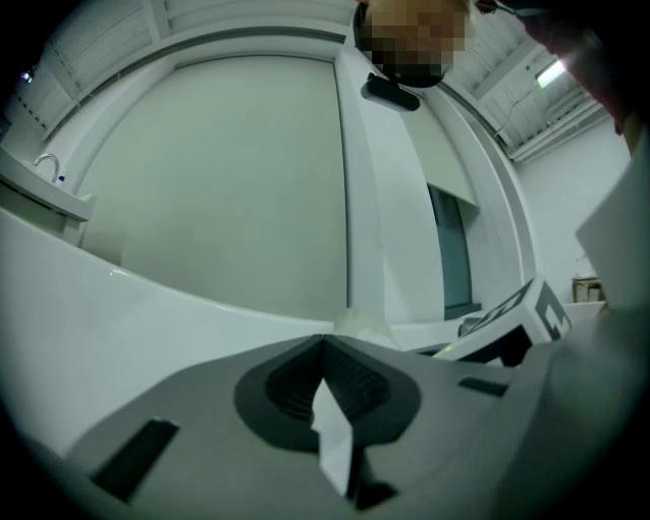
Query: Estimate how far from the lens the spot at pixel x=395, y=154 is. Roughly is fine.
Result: about 46 cm
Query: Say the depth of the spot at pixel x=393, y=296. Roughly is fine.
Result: about 34 cm
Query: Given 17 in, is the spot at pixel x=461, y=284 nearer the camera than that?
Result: nope
